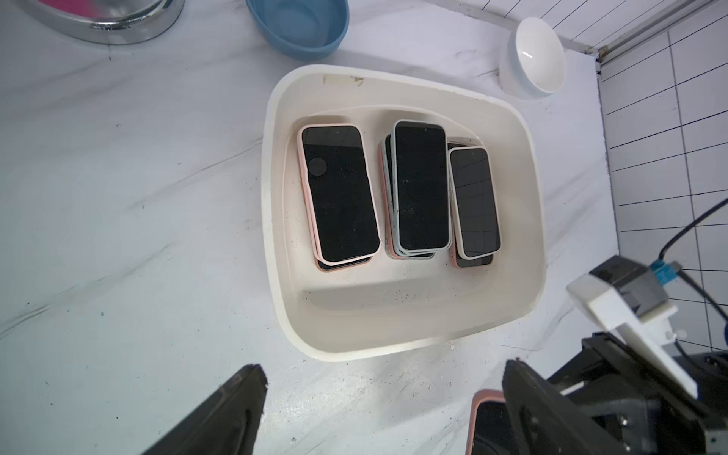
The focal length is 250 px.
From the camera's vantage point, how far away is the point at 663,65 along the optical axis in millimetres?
529

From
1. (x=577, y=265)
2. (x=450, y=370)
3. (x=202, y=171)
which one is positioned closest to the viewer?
(x=202, y=171)

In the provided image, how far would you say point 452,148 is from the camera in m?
0.389

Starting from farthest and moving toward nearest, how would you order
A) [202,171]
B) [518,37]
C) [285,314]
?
1. [518,37]
2. [202,171]
3. [285,314]

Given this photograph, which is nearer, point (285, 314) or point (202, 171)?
point (285, 314)

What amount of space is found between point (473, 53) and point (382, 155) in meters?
0.277

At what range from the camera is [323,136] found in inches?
11.56

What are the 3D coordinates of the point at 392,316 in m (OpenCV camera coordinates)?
(0.026, 0.107, 0.331)

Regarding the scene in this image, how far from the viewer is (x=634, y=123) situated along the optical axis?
570 millimetres

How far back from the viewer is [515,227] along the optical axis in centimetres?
39.1

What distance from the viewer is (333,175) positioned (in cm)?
29.5

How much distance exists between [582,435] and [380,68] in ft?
1.340

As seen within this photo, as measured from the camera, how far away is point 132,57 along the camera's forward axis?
26.2 cm

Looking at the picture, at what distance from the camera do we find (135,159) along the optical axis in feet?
0.842

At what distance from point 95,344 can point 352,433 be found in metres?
0.284

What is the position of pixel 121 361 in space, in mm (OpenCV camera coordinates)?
(-240, 120, 243)

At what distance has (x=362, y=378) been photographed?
32.8cm

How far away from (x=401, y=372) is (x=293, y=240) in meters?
0.221

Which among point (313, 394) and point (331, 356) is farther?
point (313, 394)

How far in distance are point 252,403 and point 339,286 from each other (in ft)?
0.784

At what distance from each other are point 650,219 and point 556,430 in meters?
0.741

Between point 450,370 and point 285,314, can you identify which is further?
point 450,370

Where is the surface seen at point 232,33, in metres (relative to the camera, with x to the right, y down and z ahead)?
(-0.164, -0.214, 0.299)
